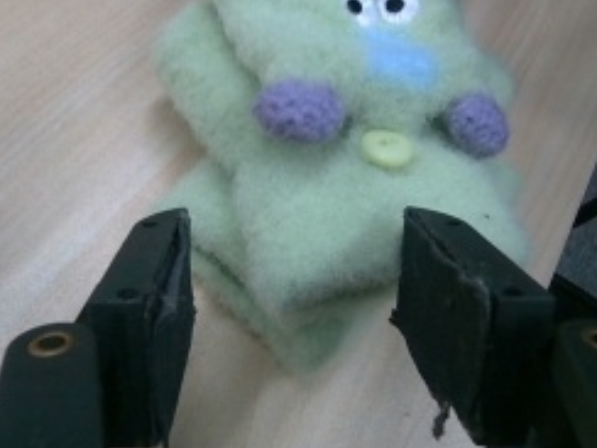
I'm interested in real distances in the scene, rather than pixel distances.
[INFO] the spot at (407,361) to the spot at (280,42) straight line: 8.6 cm
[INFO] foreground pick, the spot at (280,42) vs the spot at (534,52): The spot at (280,42)
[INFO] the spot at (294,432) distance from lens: 12.6 cm
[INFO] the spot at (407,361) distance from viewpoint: 14.2 cm
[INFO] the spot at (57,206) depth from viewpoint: 13.2 cm
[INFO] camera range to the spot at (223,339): 13.0 cm
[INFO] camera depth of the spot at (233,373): 12.7 cm
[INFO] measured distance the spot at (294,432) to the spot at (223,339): 2.7 cm
